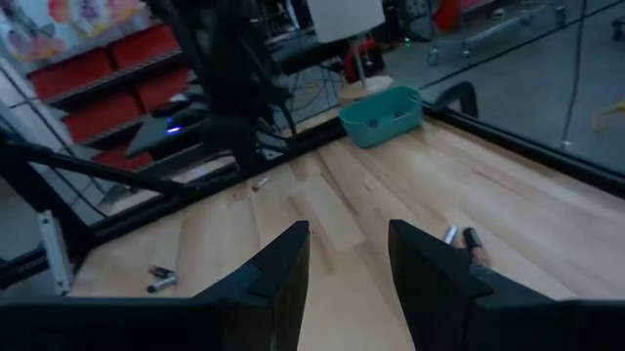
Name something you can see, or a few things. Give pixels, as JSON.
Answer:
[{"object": "small teal plastic tray", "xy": [384, 115]}]

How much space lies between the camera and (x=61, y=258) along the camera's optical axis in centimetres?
54.7

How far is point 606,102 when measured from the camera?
186.1 cm

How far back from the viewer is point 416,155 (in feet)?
1.739

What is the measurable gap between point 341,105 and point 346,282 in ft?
1.794

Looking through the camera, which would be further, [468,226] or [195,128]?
[195,128]

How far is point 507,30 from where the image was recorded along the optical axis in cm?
330.8

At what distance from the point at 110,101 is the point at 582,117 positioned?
10.109ft

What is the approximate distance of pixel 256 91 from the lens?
1.393ft

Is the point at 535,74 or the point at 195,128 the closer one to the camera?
the point at 195,128

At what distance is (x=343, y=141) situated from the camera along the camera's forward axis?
0.661m

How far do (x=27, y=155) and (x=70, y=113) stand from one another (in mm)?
2200

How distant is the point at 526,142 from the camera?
43.9 cm

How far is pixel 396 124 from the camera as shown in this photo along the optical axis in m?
0.587

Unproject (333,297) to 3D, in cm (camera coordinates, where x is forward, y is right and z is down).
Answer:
(34.8, 2.0, 13.2)

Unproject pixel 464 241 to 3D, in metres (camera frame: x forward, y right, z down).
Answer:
(0.344, 0.162, 0.070)

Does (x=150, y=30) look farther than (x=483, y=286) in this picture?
Yes

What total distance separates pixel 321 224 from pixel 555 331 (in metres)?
0.424
